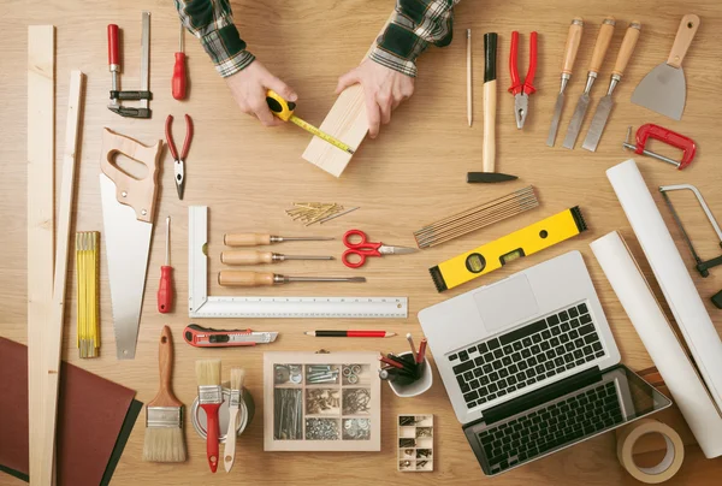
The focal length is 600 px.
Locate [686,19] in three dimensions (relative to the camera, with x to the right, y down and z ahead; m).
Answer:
(0.78, -0.53, 1.42)

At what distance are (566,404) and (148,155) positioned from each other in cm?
111

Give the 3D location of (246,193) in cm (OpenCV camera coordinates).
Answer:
(-28, -12, 143)

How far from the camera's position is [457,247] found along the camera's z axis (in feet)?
4.67

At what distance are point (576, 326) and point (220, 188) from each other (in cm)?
89

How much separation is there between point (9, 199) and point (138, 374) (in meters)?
0.53

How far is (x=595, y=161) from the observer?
1.43 meters

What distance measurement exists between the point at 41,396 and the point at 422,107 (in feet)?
3.71

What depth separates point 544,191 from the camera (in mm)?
1433

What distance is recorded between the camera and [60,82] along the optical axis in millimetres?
1440

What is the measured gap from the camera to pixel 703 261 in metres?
1.42

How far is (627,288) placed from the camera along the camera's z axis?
1373mm

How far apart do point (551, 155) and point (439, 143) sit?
0.27m

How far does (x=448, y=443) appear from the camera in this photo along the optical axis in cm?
141

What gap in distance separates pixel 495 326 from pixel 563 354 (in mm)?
168

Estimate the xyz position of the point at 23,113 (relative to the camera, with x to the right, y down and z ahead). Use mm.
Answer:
(-815, -312, 1441)

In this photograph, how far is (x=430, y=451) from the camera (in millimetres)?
1393

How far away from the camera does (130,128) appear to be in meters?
1.43
